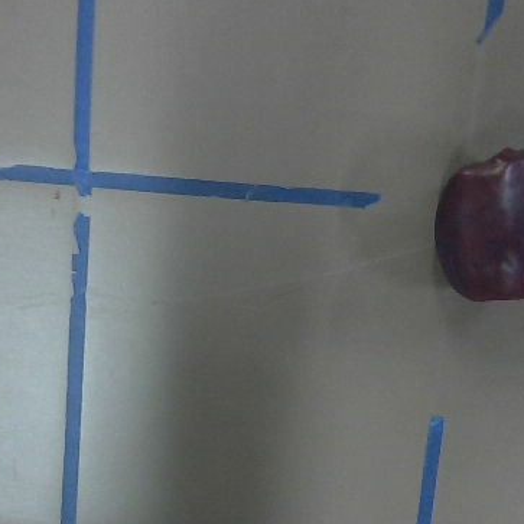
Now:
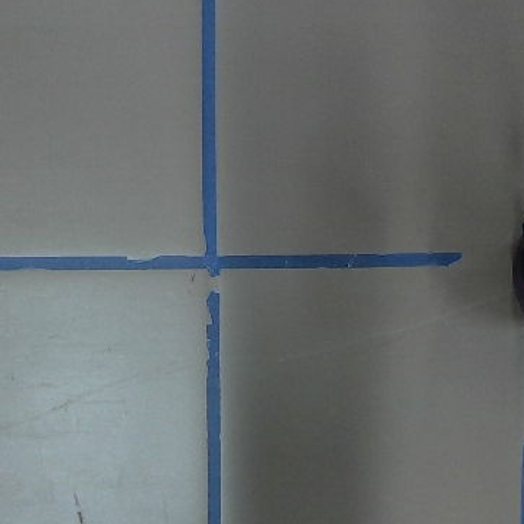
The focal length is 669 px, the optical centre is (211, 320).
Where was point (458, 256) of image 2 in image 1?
[376, 197]
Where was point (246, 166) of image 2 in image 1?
[131, 63]
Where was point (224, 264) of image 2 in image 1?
[97, 182]
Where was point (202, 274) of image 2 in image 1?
[70, 192]
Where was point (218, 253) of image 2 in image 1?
[91, 168]
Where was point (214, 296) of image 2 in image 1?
[83, 220]
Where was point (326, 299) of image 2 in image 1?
[218, 235]
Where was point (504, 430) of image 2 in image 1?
[410, 404]
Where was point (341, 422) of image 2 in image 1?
[224, 380]
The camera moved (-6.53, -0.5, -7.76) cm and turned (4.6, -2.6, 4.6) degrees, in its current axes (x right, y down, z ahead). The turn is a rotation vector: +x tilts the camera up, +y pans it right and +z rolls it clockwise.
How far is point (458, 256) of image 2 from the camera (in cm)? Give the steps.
Same point in image 1: (376, 197)
Lens distortion: small
Without the rotation = (376, 197) rotated by (-4.6, 2.6, -4.6) degrees = (398, 237)
Disparity in x = 398 - 458 = -60 px
Pixels from centre = 398 - 211 = 187 px
Depth = (focal length · move right - pixels from centre · move ahead) / disparity = (669 · (-6.53) - 187 · (-7.76)) / (-60) = (-4368.57 - (-1451.12)) / (-60) = -2917.45 / (-60) = 48.6 cm
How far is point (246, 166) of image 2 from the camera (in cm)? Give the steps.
Same point in image 1: (131, 63)
Lens distortion: small
Without the rotation = (131, 63) rotated by (-4.6, 2.6, -4.6) degrees = (146, 130)
Disparity in x = 146 - 246 = -100 px
Pixels from centre = 146 - 211 = -65 px
Depth = (focal length · move right - pixels from centre · move ahead) / disparity = (669 · (-6.53) - (-65) · (-7.76)) / (-100) = (-4368.57 - 504.4) / (-100) = -4872.97 / (-100) = 48.7 cm
